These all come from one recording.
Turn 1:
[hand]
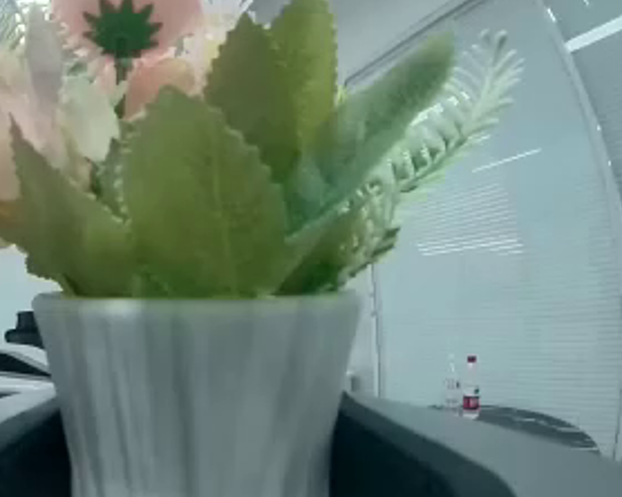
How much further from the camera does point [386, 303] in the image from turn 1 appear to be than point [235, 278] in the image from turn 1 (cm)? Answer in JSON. {"answer_cm": 170.1}
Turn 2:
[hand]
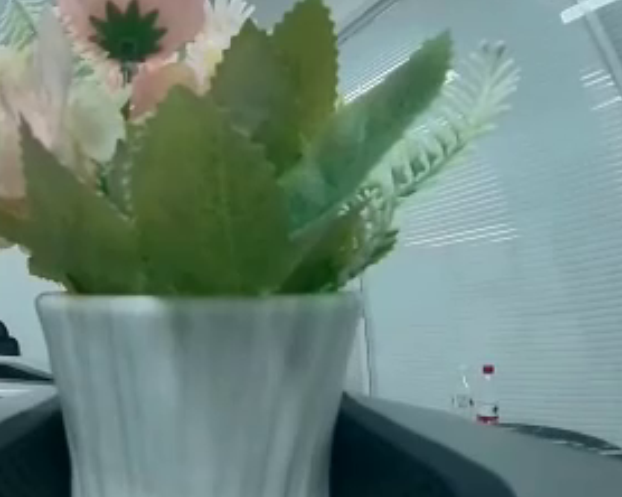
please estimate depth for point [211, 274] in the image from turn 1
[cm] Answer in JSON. {"answer_cm": 6.3}
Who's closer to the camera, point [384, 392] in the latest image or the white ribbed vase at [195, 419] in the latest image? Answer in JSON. {"answer": "white ribbed vase at [195, 419] in the latest image"}
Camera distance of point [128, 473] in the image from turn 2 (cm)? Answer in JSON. {"answer_cm": 5.3}
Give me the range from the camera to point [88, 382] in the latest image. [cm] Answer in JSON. {"answer_cm": 5.1}
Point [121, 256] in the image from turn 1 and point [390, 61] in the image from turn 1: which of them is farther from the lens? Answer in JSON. {"answer": "point [390, 61] in the image from turn 1"}
